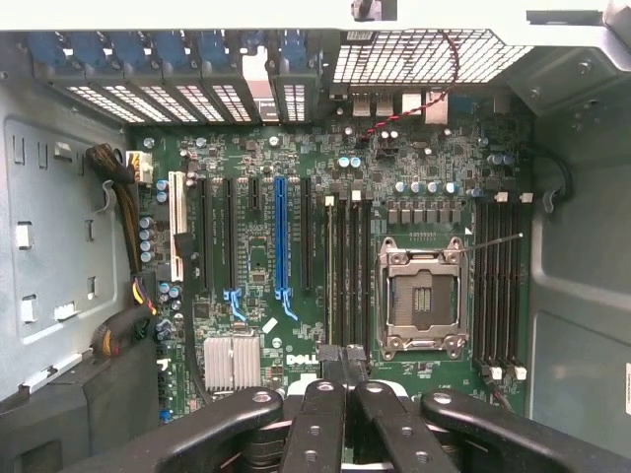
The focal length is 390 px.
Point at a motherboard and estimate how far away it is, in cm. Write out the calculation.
Location: (333, 232)
Opposite edges: (143, 263), (528, 253)
Apparent size = √((528 − 143)² + (263 − 253)²) = 385 px
True size ≈ 32.2 cm
Distance = focal length × true size ÷ apparent size = 390 × 32.2 ÷ 385 = 32.6 cm
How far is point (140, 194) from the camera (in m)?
0.316
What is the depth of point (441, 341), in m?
0.326
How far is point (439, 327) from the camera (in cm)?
32.3
